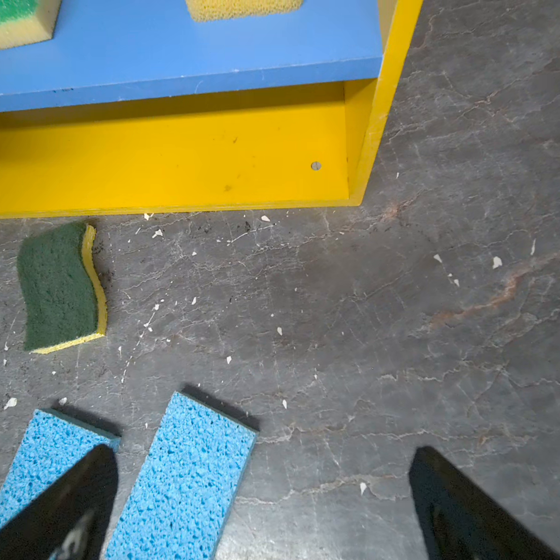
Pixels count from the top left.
Looking at the picture, what's the actual width of the floor sponge at pixel 65,300 (cm)?
7.3 centimeters
how long is the thing, the floor sponge at pixel 65,300
(in cm)
11.2 centimeters
